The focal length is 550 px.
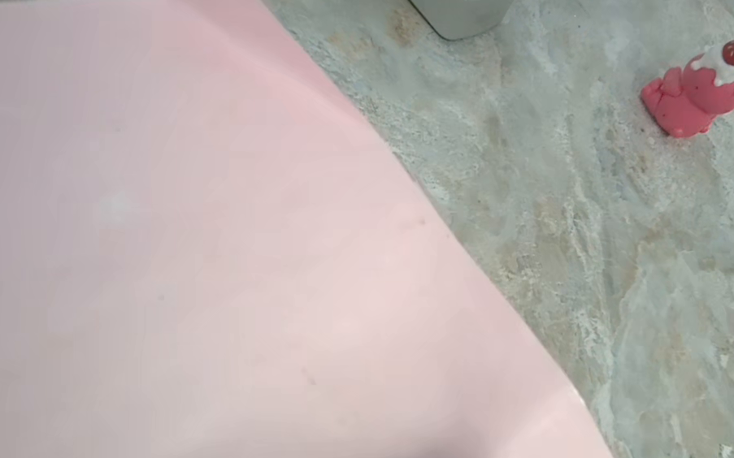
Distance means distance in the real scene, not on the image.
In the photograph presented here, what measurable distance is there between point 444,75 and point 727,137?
0.22m

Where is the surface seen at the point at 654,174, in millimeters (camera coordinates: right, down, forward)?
(162, -28, 282)

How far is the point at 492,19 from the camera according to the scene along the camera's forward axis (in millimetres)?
271

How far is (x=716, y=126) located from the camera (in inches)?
12.86

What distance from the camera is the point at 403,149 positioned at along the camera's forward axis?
0.752 feet

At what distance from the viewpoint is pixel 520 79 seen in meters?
0.28

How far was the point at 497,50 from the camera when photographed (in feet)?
0.91

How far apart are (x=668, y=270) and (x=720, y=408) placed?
0.212ft

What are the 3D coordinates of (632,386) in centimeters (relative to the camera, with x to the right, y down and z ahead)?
(11.4, 6.3, 21.8)

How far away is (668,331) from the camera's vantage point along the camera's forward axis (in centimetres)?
23.8

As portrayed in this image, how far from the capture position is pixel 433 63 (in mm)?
257

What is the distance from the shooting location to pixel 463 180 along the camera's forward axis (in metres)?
0.23

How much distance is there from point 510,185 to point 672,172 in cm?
12.2

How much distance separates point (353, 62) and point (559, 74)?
123 mm

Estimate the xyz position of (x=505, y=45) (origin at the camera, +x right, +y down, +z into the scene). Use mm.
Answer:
(75, -93, 283)

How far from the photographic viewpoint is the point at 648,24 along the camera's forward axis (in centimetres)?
34.7

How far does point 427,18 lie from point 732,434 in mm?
234

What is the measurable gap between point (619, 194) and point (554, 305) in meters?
0.08
